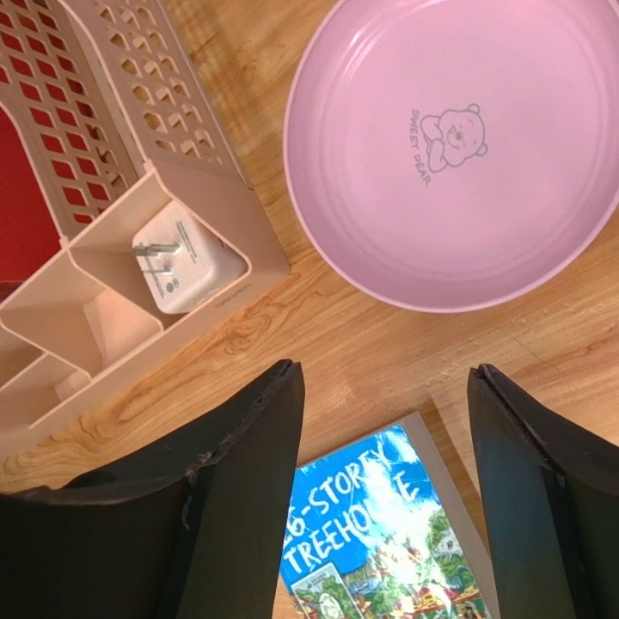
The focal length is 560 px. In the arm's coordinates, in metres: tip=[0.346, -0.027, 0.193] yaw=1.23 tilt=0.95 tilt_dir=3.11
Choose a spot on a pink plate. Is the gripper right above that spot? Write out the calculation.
Pink plate: at (460, 144)
Spot straight below the gripper: (510, 339)
Gap right in the image ≈ -0.023 m
Gap up in the image ≈ 0.106 m
Image right, in the arm's axes = (cos(yaw), sin(yaw)) = (cos(1.23), sin(1.23)) = (0.334, 0.942)
Image up, in the arm's axes = (-sin(yaw), cos(yaw)) = (-0.942, 0.334)
Move = gap right × image right + gap up × image up = -0.023 × (0.334, 0.942) + 0.106 × (-0.942, 0.334) = (-0.108, 0.014) m
Goal = tip + move = (0.346, -0.027) + (-0.108, 0.014) = (0.238, -0.013) m
Length of the move = √((-0.108)² + 0.014²) = 0.109 m
Lined up (within 0.02 m)? 0.109 ≥ 0.02, so no
